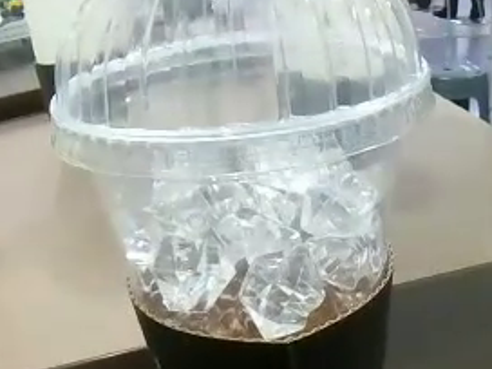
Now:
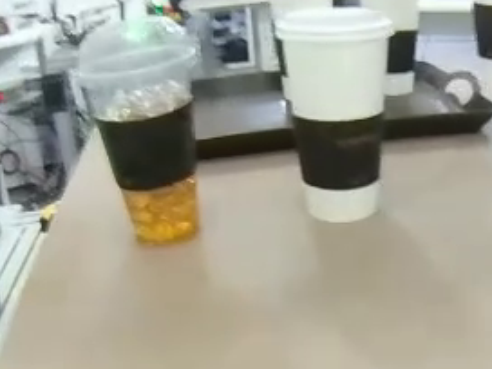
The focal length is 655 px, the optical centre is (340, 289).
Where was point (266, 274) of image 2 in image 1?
[8, 222]
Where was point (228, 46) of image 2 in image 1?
hidden
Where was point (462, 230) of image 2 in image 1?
hidden
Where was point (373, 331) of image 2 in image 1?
[89, 264]
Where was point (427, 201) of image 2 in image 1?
hidden
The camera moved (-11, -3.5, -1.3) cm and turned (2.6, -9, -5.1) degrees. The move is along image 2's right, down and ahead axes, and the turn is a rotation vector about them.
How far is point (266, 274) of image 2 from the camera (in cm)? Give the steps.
Match in image 1: (8, 222)
Lens distortion: too large to triangulate
Depth by eye ~ 47.4 cm
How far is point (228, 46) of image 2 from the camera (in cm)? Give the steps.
Match in image 1: hidden, so can't triangulate
Depth by eye ~ 502.2 cm
